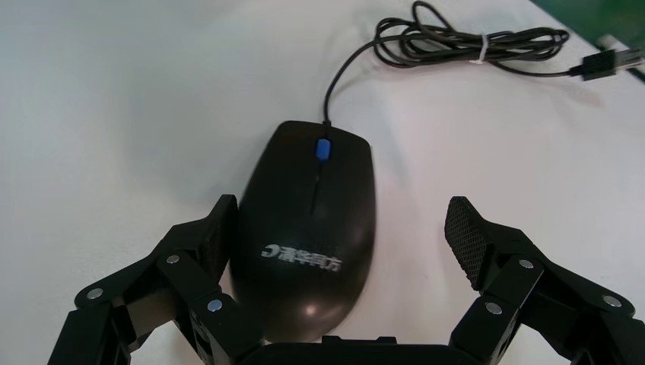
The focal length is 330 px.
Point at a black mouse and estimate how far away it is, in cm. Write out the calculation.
Location: (301, 254)
Endpoints: (238, 223), (372, 246)
Span in the image = sqrt((372 - 238)**2 + (246 - 223)**2) = 136 px
Real span ~ 6.0 cm
Depth = focal length * real span / span in the image = 330 * 6.0 / 136 = 14.6 cm
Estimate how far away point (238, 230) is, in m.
0.14
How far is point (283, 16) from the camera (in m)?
0.24
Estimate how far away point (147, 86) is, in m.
0.20
